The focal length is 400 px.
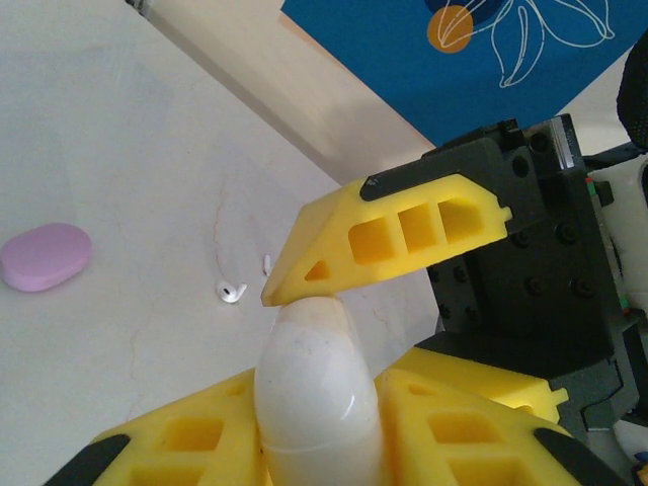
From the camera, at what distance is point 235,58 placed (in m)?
0.69

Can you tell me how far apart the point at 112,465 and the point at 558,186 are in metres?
0.12

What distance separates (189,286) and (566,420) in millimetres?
321

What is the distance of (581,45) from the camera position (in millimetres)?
507

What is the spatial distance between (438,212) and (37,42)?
1.812 feet

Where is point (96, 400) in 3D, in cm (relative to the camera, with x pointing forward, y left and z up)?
(26.7, 15.5, -10.8)

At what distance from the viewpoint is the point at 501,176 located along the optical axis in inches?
4.00

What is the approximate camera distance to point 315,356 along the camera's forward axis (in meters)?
0.07

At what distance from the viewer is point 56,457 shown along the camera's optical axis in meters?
0.24

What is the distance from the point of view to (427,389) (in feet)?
0.25

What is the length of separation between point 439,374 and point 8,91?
474mm

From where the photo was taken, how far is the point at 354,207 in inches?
3.82

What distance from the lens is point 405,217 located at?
4.14 inches

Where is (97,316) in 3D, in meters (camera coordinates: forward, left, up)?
(0.301, 0.174, -0.058)

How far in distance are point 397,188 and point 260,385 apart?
0.06 metres

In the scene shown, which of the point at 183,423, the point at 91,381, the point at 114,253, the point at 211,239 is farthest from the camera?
the point at 211,239

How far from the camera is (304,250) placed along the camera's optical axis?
0.328 feet

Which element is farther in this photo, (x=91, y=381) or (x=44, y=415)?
(x=91, y=381)

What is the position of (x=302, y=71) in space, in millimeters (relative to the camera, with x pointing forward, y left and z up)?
(654, 38, 280)

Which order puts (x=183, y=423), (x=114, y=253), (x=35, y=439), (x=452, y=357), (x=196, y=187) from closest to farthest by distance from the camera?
(x=183, y=423) → (x=452, y=357) → (x=35, y=439) → (x=114, y=253) → (x=196, y=187)

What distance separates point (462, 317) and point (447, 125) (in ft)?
1.70

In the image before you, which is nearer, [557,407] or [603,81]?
[557,407]

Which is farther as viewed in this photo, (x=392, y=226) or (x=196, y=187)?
(x=196, y=187)
